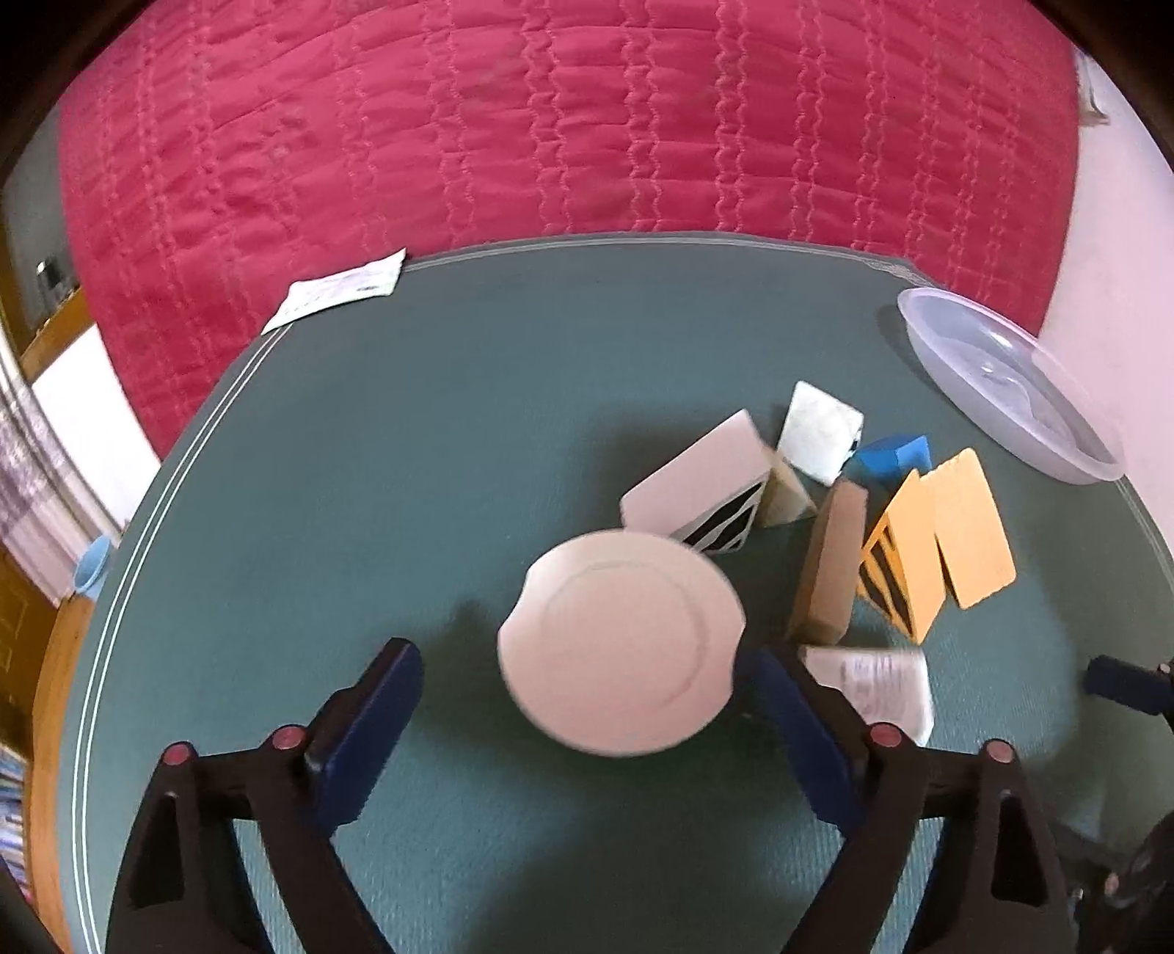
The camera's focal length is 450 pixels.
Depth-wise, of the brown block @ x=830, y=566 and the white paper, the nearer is the brown block.
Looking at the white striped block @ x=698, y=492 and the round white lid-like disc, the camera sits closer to the round white lid-like disc.
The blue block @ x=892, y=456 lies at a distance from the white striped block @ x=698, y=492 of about 4 in.
